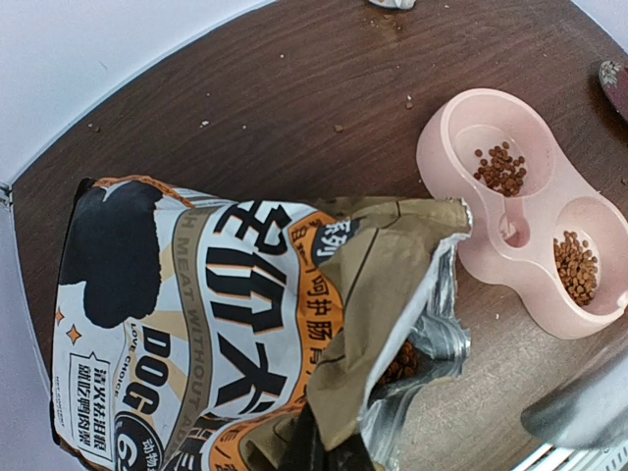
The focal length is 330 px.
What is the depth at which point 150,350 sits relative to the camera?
17.5 cm

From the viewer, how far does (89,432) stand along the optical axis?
17.7 centimetres

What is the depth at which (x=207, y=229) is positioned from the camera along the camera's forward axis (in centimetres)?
15.5

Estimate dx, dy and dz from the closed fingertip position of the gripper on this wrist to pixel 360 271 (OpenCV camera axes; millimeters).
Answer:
(12, -44, 23)

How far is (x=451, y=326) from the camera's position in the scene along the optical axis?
0.619 feet

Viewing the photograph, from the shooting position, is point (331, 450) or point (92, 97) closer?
point (331, 450)

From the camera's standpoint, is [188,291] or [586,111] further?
[586,111]

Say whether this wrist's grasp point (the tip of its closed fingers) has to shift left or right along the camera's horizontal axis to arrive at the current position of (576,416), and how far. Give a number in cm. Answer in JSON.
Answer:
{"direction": "right", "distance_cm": 9.1}

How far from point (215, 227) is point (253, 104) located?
277 mm

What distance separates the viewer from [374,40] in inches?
15.42

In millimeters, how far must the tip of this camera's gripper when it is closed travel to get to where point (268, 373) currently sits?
53

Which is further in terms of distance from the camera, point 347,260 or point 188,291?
point 188,291

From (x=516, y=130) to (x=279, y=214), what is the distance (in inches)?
11.99

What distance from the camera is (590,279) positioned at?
0.28 metres

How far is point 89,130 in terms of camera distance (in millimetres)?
399

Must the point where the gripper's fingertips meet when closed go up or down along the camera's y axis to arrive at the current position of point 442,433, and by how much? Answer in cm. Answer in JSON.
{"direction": "down", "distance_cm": 12.8}

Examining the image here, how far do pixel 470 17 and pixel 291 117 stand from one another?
34.1 cm

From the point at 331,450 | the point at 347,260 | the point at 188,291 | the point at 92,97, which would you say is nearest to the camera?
the point at 331,450

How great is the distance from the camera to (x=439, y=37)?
0.39m

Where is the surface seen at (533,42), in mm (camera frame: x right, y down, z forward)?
(333, -320, 381)

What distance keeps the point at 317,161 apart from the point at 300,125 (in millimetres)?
53

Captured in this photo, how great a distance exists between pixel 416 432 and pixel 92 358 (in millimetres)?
286

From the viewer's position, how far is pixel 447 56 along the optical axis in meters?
0.38

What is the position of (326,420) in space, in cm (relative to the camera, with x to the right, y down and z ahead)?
(0.1, 4.3, 7.3)

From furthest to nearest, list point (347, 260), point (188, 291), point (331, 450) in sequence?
1. point (188, 291)
2. point (347, 260)
3. point (331, 450)

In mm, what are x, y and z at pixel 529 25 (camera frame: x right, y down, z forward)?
(346, -368, 392)

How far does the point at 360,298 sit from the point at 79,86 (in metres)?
0.56
